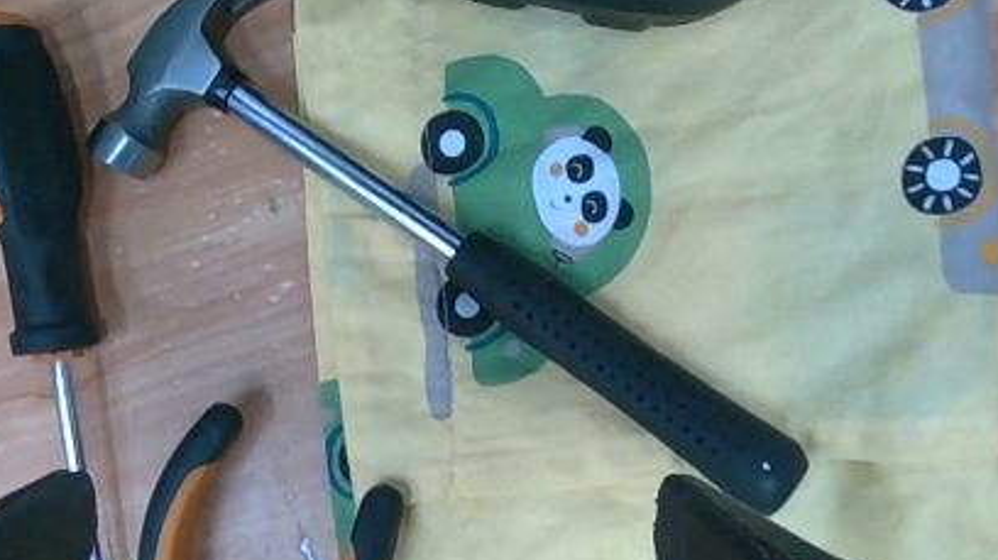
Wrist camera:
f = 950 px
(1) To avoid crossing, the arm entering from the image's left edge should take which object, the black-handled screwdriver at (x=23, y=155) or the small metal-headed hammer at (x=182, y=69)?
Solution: The black-handled screwdriver.
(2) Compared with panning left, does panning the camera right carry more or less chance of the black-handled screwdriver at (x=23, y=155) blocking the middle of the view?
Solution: Less.
